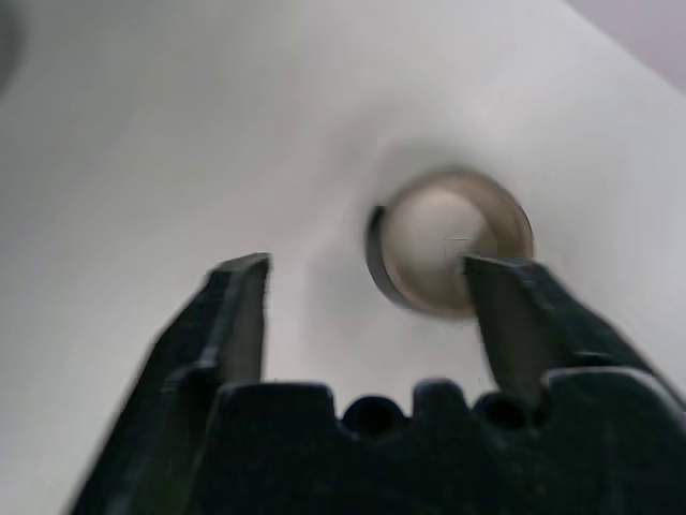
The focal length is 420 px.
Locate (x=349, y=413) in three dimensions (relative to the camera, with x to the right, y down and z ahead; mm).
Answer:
(1, 22, 61)

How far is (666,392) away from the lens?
59mm

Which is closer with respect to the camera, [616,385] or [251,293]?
[616,385]

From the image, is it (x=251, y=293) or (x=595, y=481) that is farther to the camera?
(x=251, y=293)

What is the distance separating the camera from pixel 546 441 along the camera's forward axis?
5.4cm

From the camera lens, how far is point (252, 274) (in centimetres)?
10.0

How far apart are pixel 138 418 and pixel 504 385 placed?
0.067m

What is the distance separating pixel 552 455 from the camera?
5.3 centimetres

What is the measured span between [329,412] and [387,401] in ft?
0.036

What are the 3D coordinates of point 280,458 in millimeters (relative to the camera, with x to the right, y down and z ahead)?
(-7, 25, 52)

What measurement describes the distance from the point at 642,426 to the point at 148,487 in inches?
2.47

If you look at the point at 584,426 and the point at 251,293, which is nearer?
the point at 584,426

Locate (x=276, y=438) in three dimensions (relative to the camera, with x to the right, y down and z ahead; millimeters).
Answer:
(-8, 23, 53)

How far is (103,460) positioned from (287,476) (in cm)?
2.4

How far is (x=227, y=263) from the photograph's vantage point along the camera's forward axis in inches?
4.44

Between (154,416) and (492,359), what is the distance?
0.070 metres

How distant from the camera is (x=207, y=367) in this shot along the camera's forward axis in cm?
6.3

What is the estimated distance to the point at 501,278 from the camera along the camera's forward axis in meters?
0.089

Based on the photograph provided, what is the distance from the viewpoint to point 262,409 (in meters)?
0.057

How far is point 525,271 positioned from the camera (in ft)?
0.271

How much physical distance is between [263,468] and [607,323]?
0.059 metres
